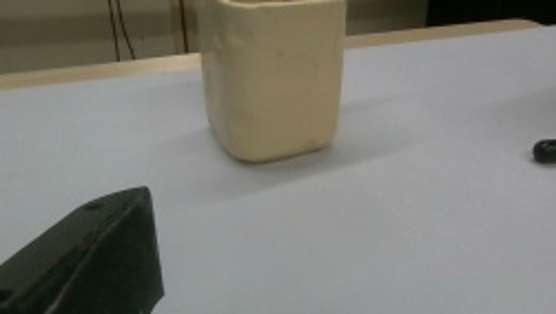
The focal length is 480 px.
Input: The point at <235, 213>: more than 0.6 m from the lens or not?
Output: Nope
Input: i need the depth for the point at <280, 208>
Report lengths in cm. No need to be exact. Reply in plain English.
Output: The point at <280, 208> appears at a camera distance of 29 cm.
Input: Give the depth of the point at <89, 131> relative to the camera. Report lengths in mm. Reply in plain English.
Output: Measured from the camera, the point at <89, 131> is 376 mm away.
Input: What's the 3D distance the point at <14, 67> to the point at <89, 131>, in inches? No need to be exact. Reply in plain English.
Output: Going straight from the point at <14, 67> to the point at <89, 131> covers 46 in.
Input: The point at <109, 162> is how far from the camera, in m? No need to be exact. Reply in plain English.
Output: Along the camera's viewing axis, the point at <109, 162> is 0.34 m out.
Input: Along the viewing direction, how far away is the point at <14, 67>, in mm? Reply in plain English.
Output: The camera is separated from the point at <14, 67> by 1387 mm.
